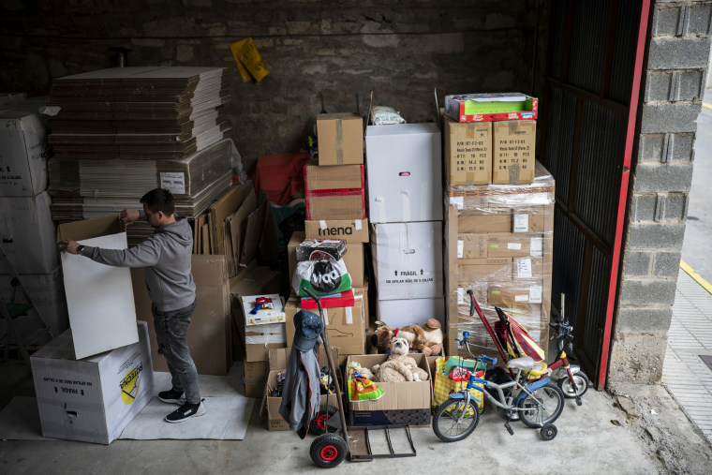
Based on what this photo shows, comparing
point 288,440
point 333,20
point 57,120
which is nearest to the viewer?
point 288,440

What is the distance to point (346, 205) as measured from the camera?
15.9 feet

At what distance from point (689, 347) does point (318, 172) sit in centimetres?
338

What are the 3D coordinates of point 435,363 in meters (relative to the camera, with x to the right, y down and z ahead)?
(0.58, 0.93, 4.54)

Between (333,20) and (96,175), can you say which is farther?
(333,20)

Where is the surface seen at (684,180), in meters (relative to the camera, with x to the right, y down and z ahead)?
(2.14, -0.37, 4.03)

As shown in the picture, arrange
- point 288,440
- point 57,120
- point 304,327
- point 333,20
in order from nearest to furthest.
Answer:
point 304,327 < point 288,440 < point 57,120 < point 333,20

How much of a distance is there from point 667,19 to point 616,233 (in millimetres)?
1366

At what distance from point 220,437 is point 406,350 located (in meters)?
1.40

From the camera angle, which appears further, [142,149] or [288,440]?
[142,149]

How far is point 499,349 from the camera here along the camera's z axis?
14.7 ft

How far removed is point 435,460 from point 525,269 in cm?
159

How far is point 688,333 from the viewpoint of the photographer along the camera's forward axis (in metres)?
5.39

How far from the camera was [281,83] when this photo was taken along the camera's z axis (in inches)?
253

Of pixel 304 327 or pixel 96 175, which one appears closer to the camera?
pixel 304 327

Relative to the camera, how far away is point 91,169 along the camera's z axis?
5.13m

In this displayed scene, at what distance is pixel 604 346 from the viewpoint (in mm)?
4426

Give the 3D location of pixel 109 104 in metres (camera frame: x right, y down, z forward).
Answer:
(-1.95, -1.05, 4.90)

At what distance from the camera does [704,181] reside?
9875 mm

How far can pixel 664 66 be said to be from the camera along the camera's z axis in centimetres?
380

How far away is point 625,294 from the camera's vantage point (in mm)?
4293

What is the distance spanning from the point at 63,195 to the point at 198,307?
156cm

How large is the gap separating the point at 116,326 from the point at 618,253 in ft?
11.1
